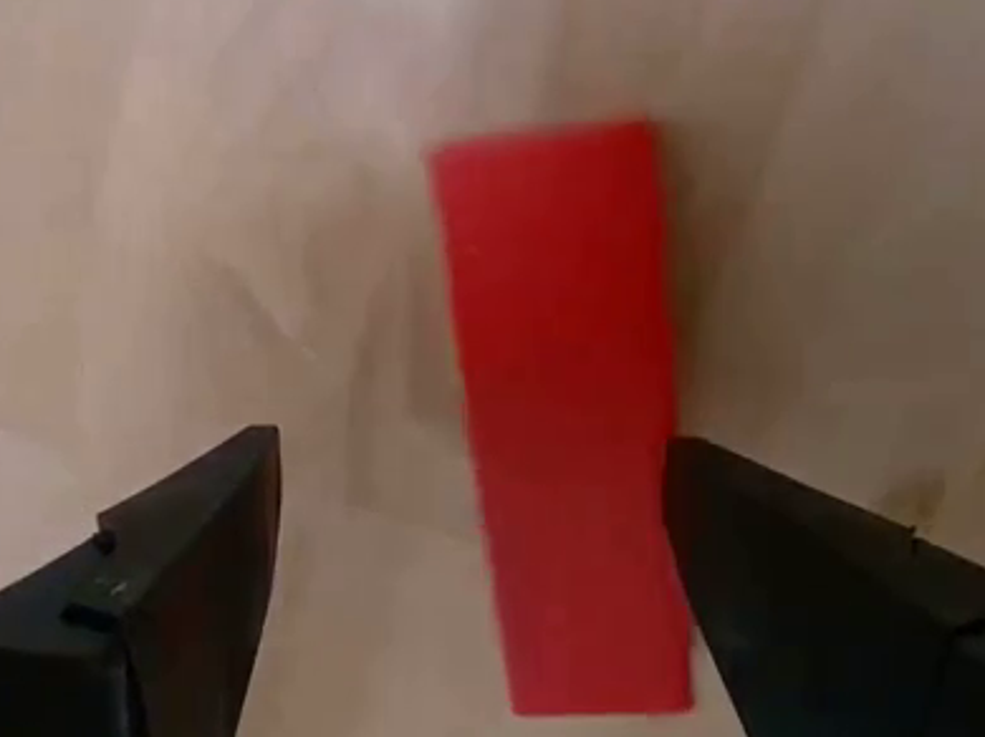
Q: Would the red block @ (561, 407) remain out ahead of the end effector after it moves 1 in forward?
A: no
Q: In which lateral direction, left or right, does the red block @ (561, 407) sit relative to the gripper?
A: right
